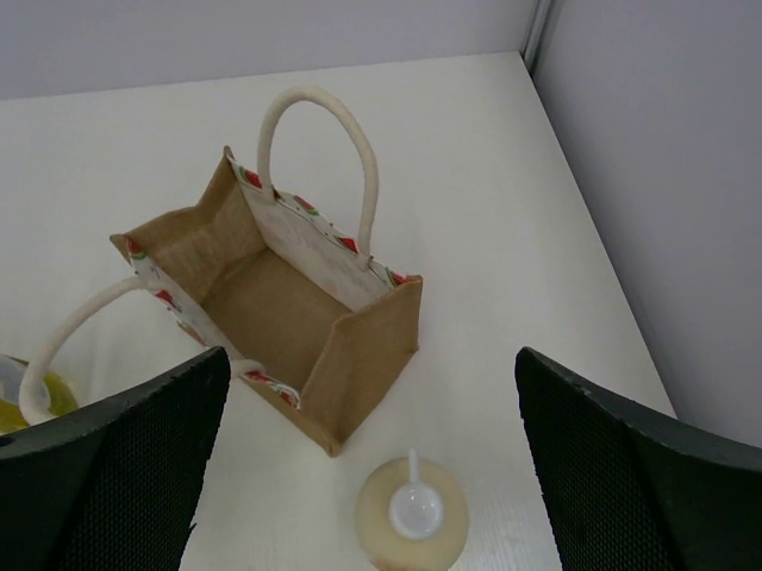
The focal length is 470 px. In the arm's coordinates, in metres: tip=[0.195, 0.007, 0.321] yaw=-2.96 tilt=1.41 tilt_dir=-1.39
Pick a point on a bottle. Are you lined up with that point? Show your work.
Bottle: at (411, 512)
Going straight down, the gripper lands at: (380, 466)
Gap right in the picture: about 0.018 m
Gap up in the picture: about -0.033 m
Picture right, in the arm's axes = (cos(yaw), sin(yaw)) = (cos(-2.96), sin(-2.96)) = (-0.984, -0.181)
Picture up, in the arm's axes = (-sin(yaw), cos(yaw)) = (0.181, -0.984)
Move = gap right * picture right + gap up * picture up = 0.018 * (-0.984, -0.181) + (-0.033) * (0.181, -0.984) = (-0.024, 0.029) m
Goal = tip + move = (0.195, 0.007) + (-0.024, 0.029) = (0.171, 0.036) m
Length of the move = sqrt((-0.024)^2 + 0.029^2) = 0.038 m
Lined up (within 0.02 m)? 0.038 >= 0.02, so no
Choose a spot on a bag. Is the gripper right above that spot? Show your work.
Bag: at (268, 282)
Going straight down, the gripper lands at: (380, 466)
Gap right in the picture: about -0.125 m
Gap up in the picture: about 0.214 m
Picture right, in the arm's axes = (cos(yaw), sin(yaw)) = (cos(-2.96), sin(-2.96)) = (-0.984, -0.181)
Picture up, in the arm's axes = (-sin(yaw), cos(yaw)) = (0.181, -0.984)
Move = gap right * picture right + gap up * picture up = -0.125 * (-0.984, -0.181) + 0.214 * (0.181, -0.984) = (0.162, -0.188) m
Goal = tip + move = (0.195, 0.007) + (0.162, -0.188) = (0.357, -0.181) m
Length of the move = sqrt(0.162^2 + (-0.188)^2) = 0.248 m
Lined up (within 0.02 m)? 0.248 >= 0.02, so no
